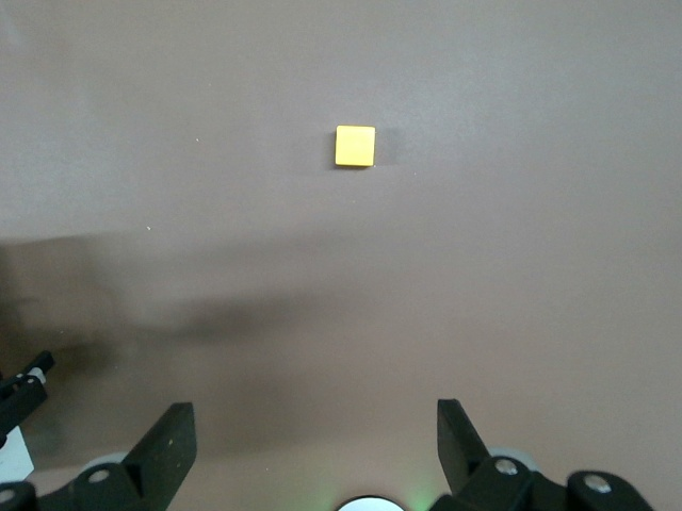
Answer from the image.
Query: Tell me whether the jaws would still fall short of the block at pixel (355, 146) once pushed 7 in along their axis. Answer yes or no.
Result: yes
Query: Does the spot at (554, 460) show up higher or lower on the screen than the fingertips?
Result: lower
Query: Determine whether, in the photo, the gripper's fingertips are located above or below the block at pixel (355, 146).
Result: below
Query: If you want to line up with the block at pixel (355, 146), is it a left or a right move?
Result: right
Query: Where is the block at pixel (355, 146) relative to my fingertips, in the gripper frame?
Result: 1.2 in right, 6.3 in up and 15.8 in forward
